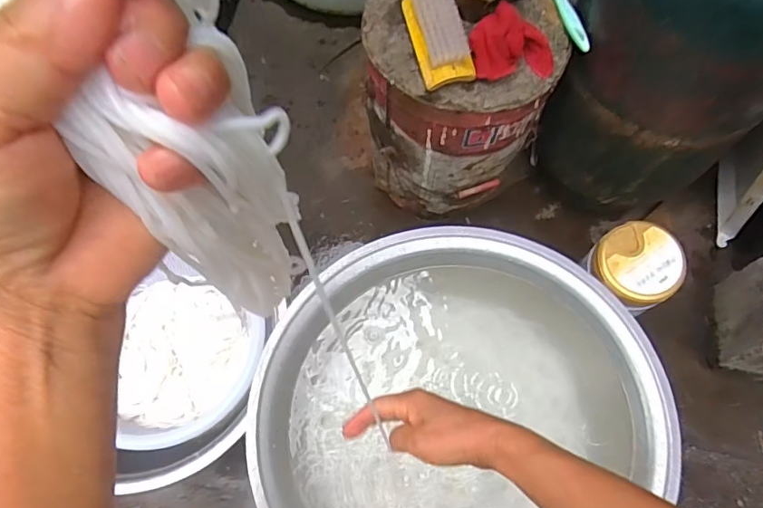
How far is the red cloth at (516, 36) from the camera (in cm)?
64.1
